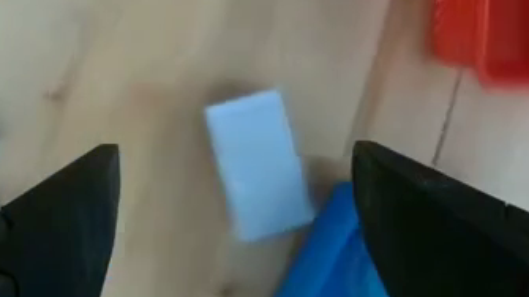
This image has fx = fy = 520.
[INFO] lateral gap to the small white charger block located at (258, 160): 0.6 in to the right.
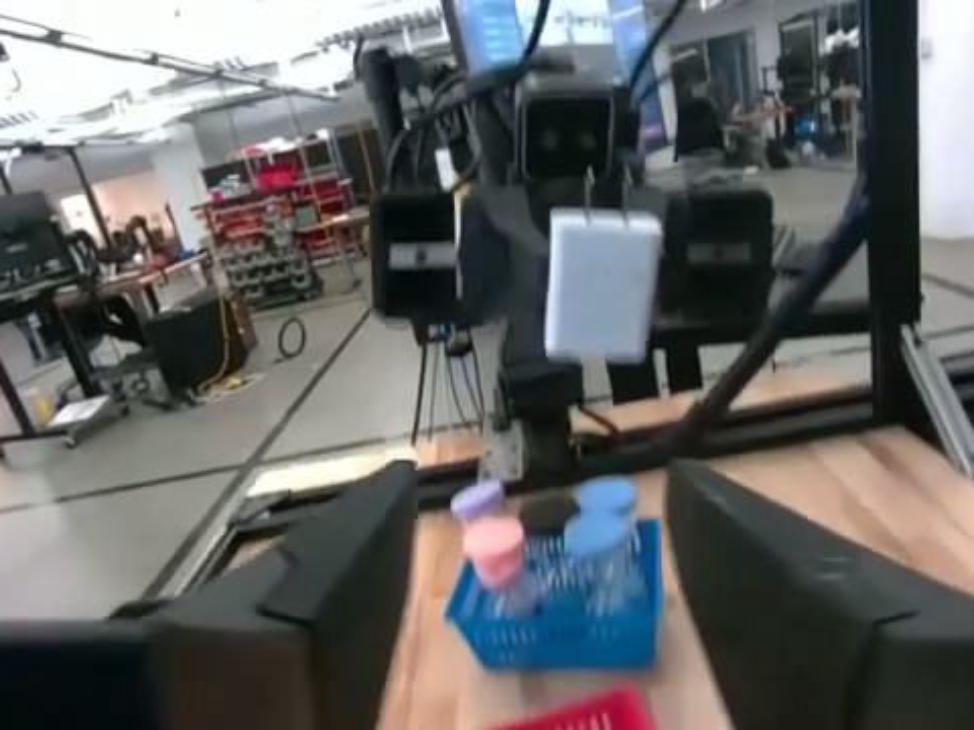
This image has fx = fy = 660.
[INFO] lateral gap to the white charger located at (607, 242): 1.1 in to the right.
